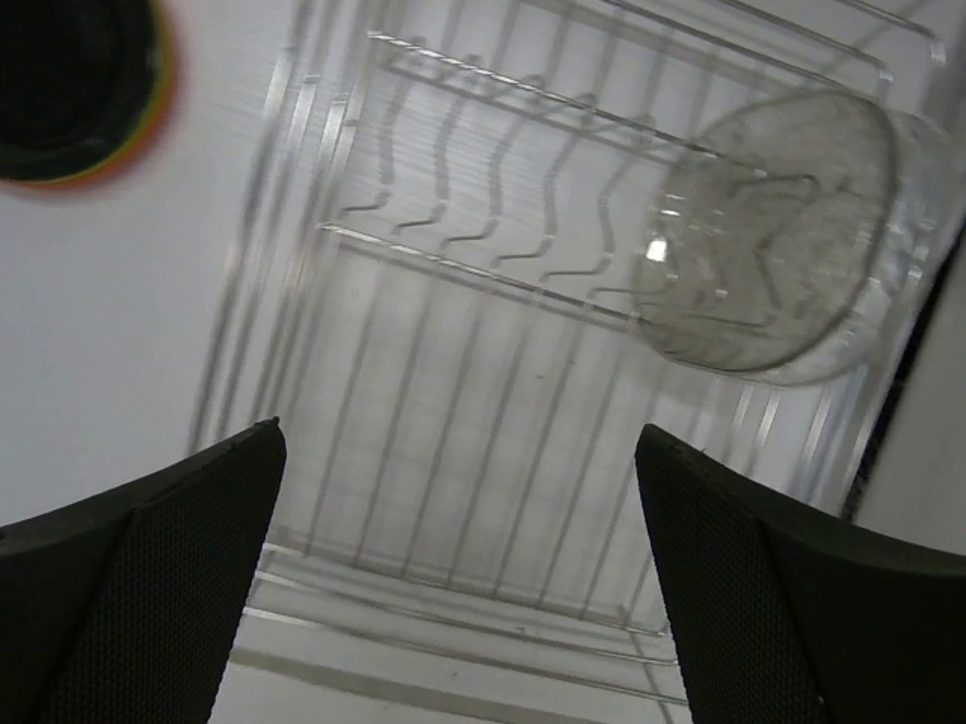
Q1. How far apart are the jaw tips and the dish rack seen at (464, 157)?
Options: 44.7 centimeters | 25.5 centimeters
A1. 25.5 centimeters

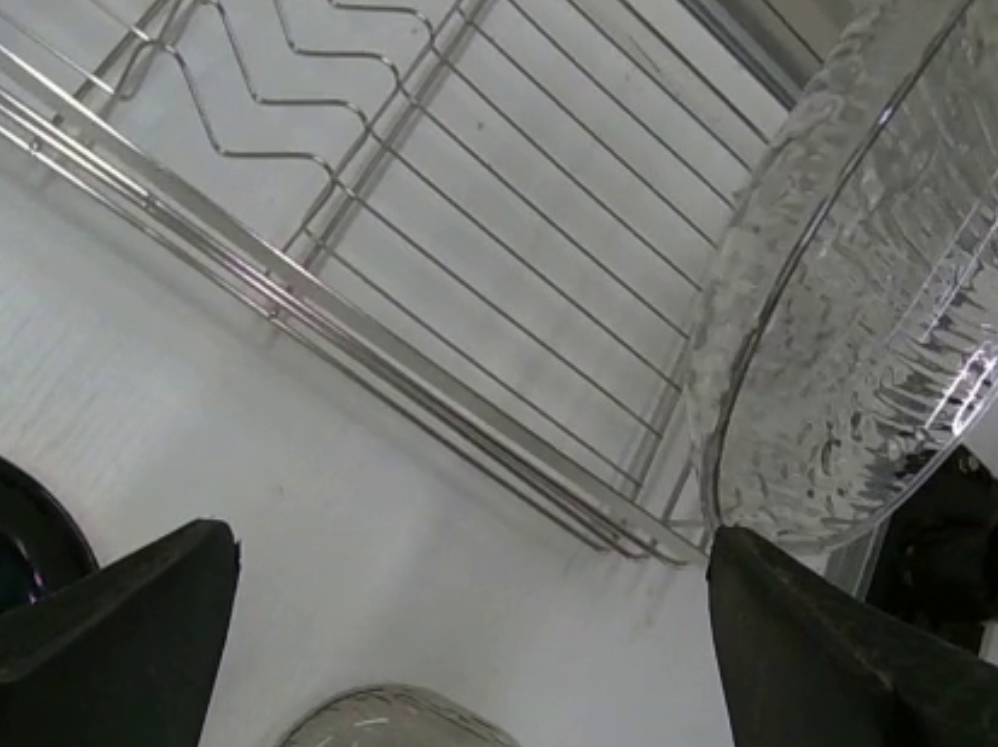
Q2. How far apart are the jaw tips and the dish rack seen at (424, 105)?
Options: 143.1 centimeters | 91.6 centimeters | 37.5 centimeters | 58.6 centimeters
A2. 37.5 centimeters

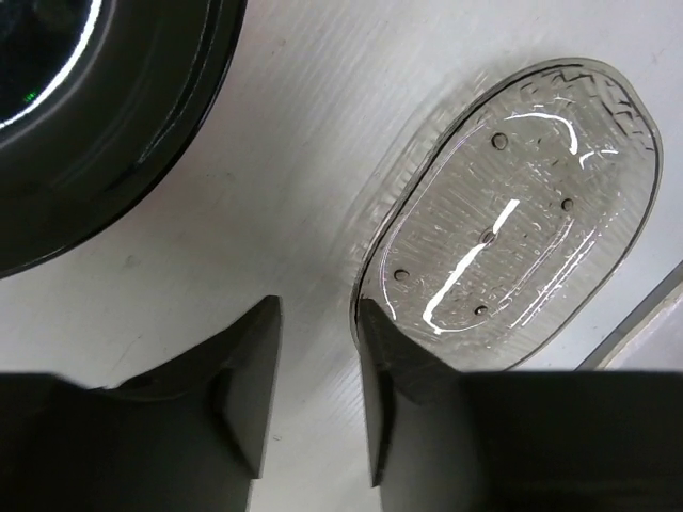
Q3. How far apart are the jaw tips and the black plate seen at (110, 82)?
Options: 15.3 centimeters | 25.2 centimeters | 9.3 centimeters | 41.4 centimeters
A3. 9.3 centimeters

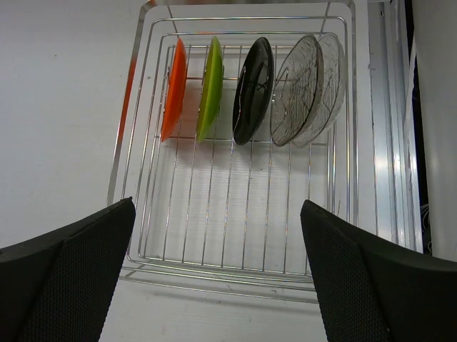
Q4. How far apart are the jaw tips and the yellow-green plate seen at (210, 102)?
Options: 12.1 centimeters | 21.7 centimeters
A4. 21.7 centimeters

